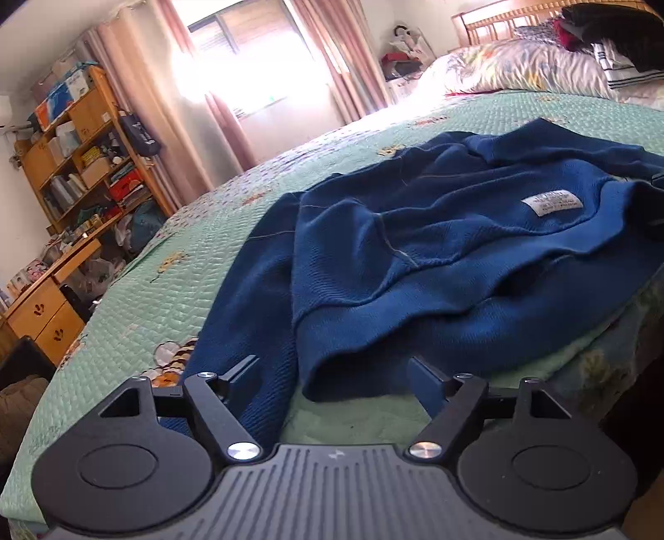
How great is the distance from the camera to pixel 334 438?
0.16m

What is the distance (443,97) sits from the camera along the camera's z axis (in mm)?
1301

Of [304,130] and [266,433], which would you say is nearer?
[266,433]

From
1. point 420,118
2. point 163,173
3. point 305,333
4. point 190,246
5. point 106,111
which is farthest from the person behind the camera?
point 163,173

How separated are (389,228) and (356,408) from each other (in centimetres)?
16.5

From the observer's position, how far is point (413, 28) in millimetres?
1873

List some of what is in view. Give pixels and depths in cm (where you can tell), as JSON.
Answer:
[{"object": "white care label", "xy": [552, 202]}, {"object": "wooden bookshelf", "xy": [83, 158], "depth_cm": 161.3}, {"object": "green quilted bedspread", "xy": [137, 299], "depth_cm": 54.6}, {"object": "blue sweater", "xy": [436, 249], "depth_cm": 23.5}]

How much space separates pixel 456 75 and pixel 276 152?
158.1 cm

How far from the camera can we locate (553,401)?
0.234 ft

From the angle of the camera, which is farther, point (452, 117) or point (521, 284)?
point (452, 117)

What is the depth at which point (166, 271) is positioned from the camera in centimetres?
60.2

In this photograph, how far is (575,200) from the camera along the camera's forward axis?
21.3cm

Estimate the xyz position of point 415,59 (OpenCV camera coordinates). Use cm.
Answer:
(64.1, -182.5, 194.7)

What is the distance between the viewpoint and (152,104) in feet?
5.79

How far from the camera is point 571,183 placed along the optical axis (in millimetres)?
239

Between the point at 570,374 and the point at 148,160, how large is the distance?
2.49 metres

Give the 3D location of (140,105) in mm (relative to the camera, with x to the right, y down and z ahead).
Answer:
(-1504, -1395, 1730)

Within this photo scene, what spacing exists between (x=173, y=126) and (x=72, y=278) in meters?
1.32
